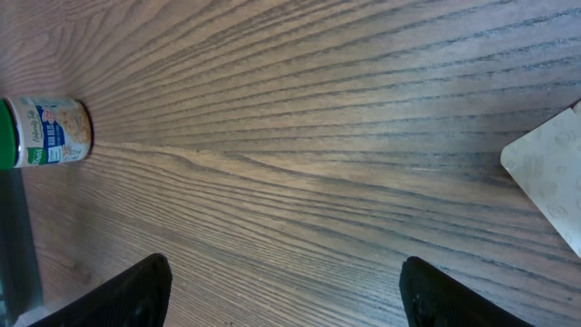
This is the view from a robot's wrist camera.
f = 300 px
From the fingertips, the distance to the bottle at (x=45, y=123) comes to 29.2 centimetres.
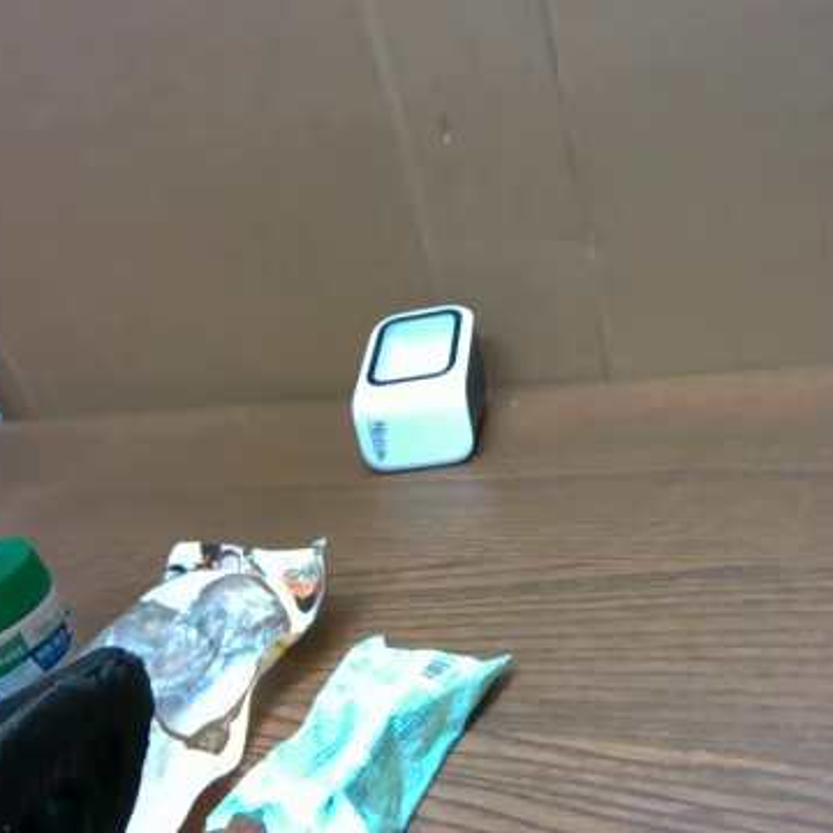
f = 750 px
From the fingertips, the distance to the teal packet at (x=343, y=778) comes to 21.7 centimetres.
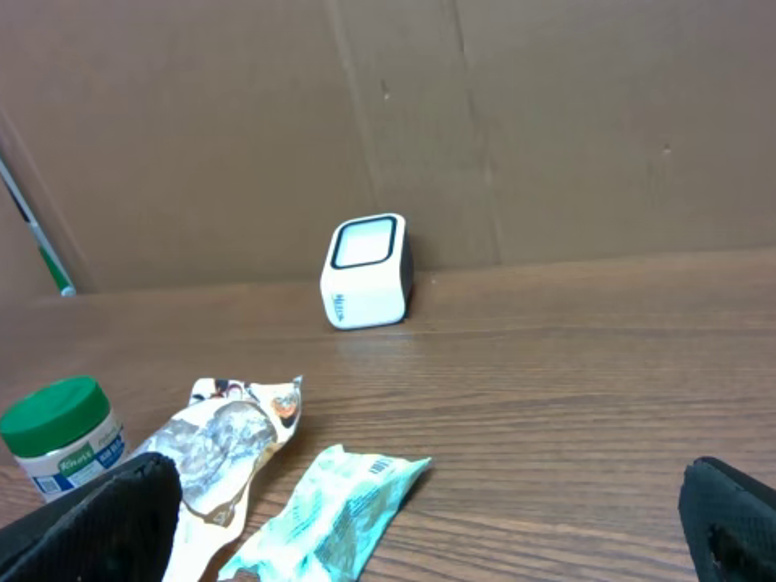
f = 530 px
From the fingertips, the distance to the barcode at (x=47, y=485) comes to 41.3 centimetres.
